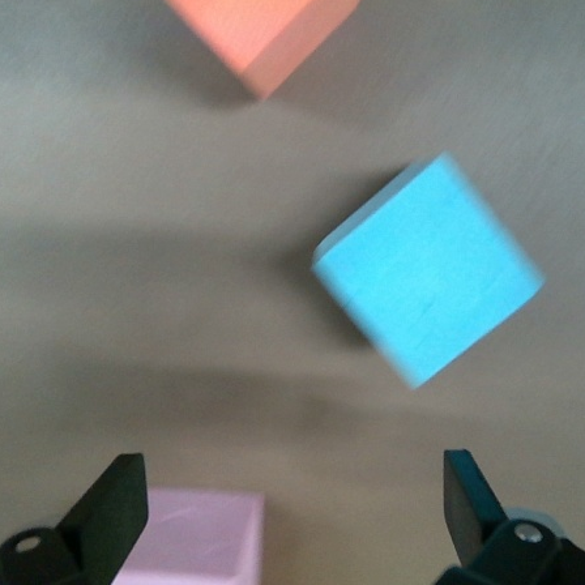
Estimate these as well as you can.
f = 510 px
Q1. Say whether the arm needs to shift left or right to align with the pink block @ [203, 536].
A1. left

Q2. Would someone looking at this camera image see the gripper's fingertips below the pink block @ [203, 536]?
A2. no

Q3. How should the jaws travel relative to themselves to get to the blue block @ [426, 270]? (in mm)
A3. right: 46mm, up: 58mm, forward: 26mm

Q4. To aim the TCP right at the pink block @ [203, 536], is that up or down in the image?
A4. down

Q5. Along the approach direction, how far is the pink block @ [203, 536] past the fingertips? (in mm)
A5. about 62mm

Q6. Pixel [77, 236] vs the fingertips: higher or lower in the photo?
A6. higher

